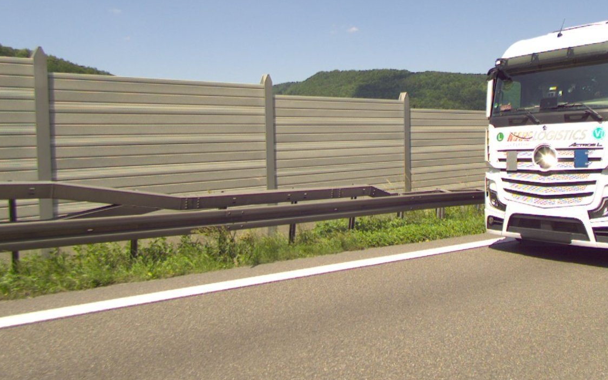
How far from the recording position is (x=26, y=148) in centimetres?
816

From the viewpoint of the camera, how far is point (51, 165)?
837 cm

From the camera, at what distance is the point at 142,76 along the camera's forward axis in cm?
908

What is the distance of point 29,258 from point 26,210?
145 cm

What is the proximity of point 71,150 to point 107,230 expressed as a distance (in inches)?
86.2

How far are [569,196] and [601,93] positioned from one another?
159 centimetres

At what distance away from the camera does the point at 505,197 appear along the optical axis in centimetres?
867

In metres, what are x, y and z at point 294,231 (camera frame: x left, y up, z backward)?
(0.15, -0.67, -9.07)

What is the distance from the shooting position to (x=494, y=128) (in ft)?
29.4

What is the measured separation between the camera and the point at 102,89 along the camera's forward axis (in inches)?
344

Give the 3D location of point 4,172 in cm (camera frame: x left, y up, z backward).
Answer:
(429, 25, -803)

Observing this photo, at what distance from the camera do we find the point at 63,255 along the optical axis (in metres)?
8.53

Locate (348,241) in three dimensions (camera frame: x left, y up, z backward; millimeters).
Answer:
(-738, -811, -8807)

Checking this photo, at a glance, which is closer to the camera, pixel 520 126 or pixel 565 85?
pixel 520 126

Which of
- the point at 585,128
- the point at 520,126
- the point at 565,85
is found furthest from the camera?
the point at 565,85

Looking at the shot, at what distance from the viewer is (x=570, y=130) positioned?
773 centimetres

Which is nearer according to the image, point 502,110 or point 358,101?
point 502,110

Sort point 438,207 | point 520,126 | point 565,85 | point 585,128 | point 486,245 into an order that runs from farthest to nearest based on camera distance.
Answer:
point 438,207 > point 565,85 > point 486,245 > point 520,126 > point 585,128

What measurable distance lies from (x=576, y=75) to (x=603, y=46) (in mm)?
2025

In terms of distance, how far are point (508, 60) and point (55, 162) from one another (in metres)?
7.46

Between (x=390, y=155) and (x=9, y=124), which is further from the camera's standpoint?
(x=390, y=155)

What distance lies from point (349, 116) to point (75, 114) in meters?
5.65

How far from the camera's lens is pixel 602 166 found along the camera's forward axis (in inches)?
293
